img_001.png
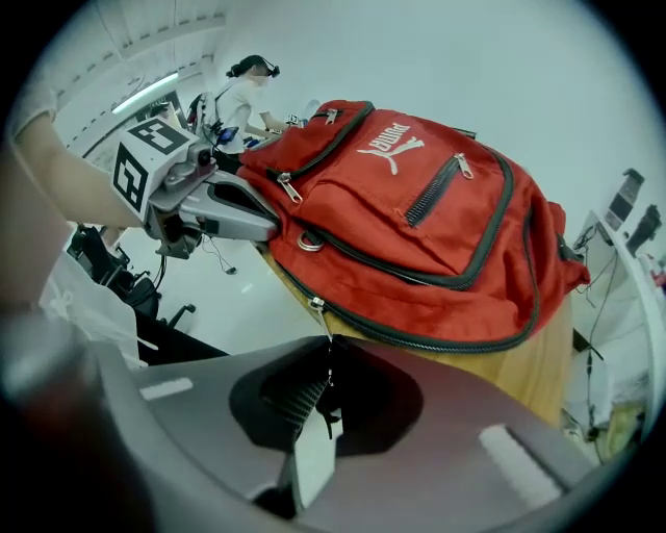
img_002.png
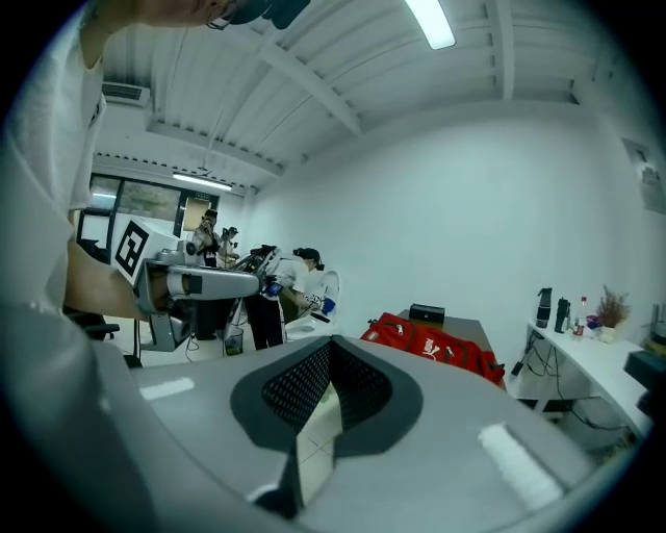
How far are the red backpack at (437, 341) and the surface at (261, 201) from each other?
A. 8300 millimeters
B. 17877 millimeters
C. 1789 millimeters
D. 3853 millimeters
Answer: D
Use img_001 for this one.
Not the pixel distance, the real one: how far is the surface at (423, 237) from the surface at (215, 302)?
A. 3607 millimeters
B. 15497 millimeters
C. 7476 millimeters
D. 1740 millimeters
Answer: D
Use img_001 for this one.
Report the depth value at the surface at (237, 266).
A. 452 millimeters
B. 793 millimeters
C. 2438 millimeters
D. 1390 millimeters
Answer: D
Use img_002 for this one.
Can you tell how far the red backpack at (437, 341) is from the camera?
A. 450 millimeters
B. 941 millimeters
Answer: A
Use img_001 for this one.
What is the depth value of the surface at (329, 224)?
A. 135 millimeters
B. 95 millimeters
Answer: A
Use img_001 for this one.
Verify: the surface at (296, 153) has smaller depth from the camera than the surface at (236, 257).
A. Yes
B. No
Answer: A
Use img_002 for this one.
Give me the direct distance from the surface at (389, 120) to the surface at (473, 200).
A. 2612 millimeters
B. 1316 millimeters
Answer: B
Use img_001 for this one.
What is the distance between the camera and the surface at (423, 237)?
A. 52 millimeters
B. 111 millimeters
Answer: B
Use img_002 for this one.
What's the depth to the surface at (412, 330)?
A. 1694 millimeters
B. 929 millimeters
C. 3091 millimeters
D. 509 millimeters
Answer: D
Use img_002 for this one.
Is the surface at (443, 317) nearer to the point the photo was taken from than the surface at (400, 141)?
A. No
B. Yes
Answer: B
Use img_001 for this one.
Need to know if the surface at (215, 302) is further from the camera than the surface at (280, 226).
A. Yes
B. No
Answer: A
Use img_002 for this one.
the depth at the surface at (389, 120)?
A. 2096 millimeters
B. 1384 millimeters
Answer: B
